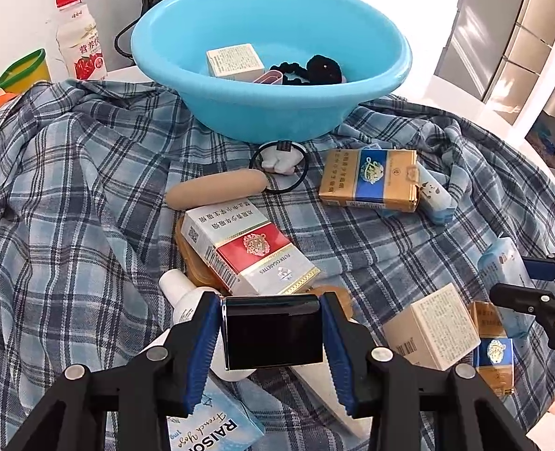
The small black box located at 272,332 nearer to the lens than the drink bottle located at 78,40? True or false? true
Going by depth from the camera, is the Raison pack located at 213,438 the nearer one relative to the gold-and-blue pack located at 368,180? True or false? true
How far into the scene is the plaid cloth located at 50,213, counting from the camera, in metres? about 0.208 metres
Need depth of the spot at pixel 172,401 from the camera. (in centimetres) about 6.1 centimetres
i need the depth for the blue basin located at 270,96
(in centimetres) about 19.4 centimetres
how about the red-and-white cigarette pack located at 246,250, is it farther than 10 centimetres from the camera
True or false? true
